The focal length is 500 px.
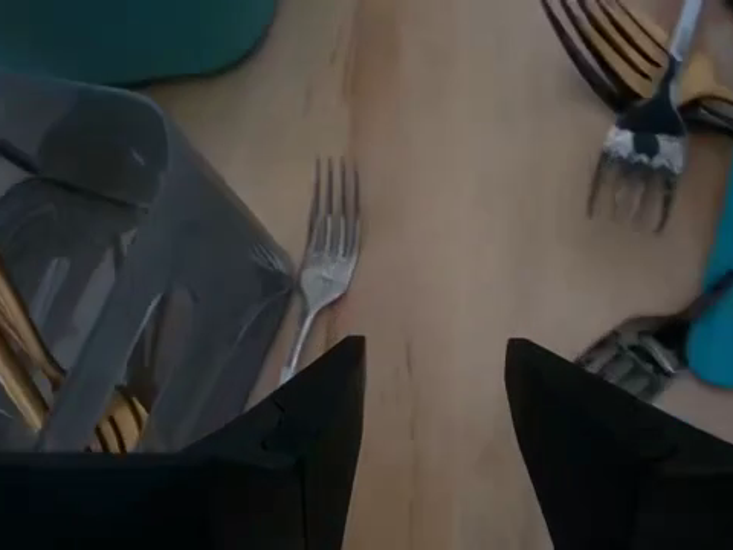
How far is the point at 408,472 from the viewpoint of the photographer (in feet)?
0.505

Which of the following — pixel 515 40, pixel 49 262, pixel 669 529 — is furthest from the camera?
pixel 49 262

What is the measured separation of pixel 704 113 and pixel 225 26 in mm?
194

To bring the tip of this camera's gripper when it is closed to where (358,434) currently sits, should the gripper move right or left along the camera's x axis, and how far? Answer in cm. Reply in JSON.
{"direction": "left", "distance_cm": 1.9}

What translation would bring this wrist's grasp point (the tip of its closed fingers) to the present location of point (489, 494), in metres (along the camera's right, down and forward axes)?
(0.019, 0.046, 0.036)

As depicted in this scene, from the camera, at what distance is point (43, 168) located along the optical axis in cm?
24.3

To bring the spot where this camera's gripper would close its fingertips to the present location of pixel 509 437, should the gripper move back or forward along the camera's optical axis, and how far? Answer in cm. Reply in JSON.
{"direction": "forward", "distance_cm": 4.0}

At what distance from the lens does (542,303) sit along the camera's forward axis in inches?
6.31

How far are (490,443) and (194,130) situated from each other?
7.48 inches

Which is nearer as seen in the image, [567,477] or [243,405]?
[567,477]

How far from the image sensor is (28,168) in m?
0.251

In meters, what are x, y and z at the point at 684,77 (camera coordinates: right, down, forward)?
(0.116, -0.072, 0.172)

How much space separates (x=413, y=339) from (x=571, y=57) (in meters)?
0.118

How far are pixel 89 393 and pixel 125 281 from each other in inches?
0.99

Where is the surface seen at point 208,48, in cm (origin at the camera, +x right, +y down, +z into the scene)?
(-7.0, -10.1, 22.6)

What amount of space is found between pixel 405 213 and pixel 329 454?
12.9 cm

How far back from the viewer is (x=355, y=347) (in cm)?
9.9

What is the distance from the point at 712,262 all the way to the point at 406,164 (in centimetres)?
11.2

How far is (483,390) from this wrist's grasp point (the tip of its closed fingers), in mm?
55

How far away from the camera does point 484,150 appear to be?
188 millimetres

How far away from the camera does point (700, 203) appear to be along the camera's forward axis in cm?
15.6

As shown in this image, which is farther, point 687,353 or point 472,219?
point 472,219

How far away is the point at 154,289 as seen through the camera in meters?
0.123

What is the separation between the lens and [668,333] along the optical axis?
5.64 inches

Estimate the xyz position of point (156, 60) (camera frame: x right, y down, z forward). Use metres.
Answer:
(-0.095, -0.098, 0.231)

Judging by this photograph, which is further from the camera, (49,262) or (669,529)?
(49,262)

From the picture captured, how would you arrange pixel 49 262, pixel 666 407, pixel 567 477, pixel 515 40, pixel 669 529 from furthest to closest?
1. pixel 49 262
2. pixel 515 40
3. pixel 666 407
4. pixel 567 477
5. pixel 669 529
